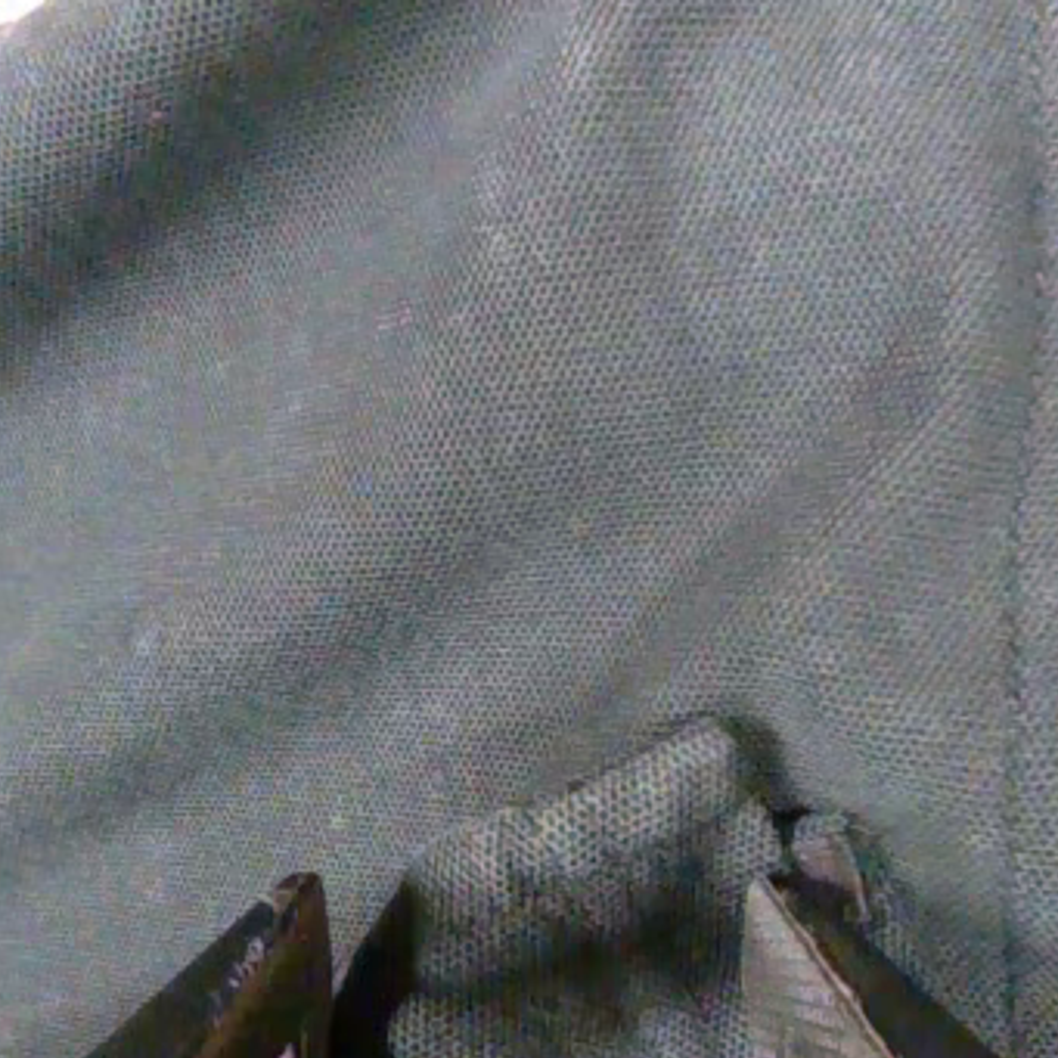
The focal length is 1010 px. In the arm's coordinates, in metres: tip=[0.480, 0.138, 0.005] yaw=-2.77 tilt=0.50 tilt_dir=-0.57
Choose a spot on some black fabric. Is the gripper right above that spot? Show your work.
Black fabric: pixel (311, 404)
Spot straight below the gripper: (573, 907)
Error right in the image ≈ -0.033 m
Error up in the image ≈ 0.051 m
Image right, in the arm's axes = (cos(yaw), sin(yaw)) = (cos(-2.77), sin(-2.77)) = (-0.932, -0.363)
Image up, in the arm's axes = (-sin(yaw), cos(yaw)) = (0.363, -0.932)
Move = error right × image right + error up × image up = -0.033 × (-0.932, -0.363) + 0.051 × (0.363, -0.932) = (0.049, -0.036) m
New position = tip + move = (0.480, 0.138) + (0.049, -0.036) = (0.529, 0.102) m
Distance to move = √(0.049² + (-0.036)²) = 0.061 m
Lined up (within 0.02 m)? 0.061 ≥ 0.02, so no
